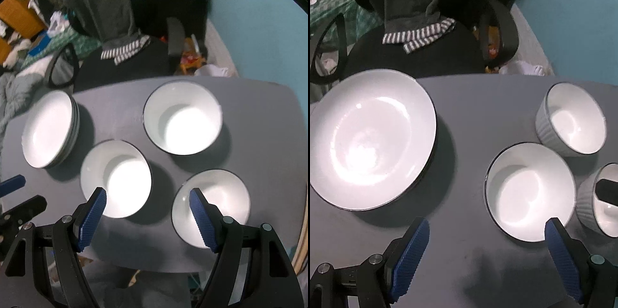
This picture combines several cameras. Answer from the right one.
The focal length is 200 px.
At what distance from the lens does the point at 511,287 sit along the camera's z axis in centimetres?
21.4

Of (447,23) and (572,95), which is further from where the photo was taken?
(447,23)

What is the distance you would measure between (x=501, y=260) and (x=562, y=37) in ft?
2.474

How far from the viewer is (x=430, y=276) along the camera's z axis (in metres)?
0.210

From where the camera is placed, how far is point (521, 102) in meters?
0.295

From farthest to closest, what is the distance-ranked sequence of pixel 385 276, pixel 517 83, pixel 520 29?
pixel 520 29 → pixel 517 83 → pixel 385 276

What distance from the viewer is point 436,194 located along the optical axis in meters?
0.241

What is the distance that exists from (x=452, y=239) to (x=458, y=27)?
2.247ft

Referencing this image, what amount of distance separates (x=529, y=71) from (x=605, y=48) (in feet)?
1.097

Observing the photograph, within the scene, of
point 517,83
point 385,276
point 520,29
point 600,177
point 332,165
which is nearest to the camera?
point 385,276

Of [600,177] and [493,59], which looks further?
[493,59]

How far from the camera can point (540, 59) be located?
756mm

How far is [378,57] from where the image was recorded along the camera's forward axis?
0.545 m

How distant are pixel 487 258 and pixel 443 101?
0.738ft

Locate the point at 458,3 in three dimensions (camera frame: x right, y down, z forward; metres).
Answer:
(-0.036, -0.555, 0.567)

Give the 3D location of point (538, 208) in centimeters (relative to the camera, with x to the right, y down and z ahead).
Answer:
(9.7, 7.2, 23.6)

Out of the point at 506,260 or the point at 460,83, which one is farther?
the point at 460,83

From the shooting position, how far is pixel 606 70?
1.420 feet

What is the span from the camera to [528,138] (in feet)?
0.917

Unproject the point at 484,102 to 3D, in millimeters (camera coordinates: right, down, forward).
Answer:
(30, -78, 286)

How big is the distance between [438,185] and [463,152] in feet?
0.179

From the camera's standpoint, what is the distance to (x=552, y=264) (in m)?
0.227

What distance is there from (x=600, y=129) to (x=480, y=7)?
24.99 inches
